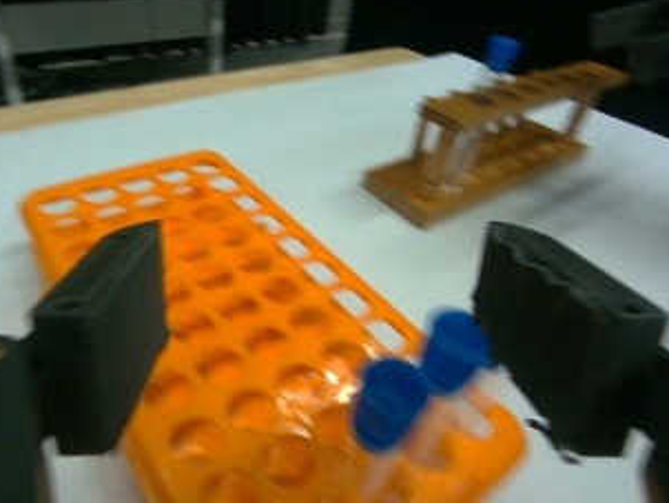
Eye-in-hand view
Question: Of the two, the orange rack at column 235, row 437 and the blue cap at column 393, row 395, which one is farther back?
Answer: The orange rack.

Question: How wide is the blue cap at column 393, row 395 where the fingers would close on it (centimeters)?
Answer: 1.2 centimeters, roughly.

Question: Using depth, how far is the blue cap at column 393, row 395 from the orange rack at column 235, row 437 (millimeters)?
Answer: roughly 78 millimeters

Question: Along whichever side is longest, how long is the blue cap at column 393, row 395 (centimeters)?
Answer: 2.2 centimeters or so.

